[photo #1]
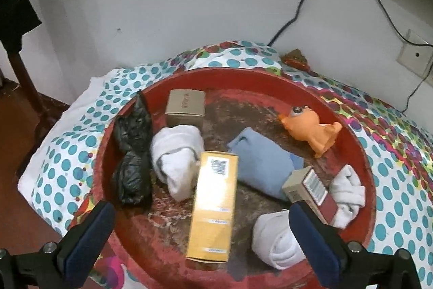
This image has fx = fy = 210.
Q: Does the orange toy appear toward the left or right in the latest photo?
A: right
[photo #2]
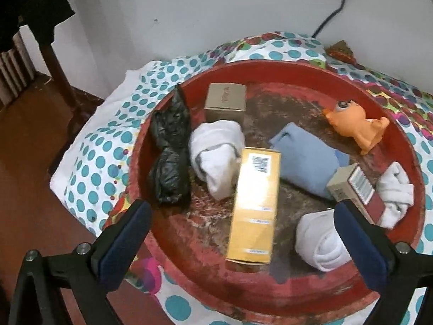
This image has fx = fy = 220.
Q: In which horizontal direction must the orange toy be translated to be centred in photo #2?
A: left
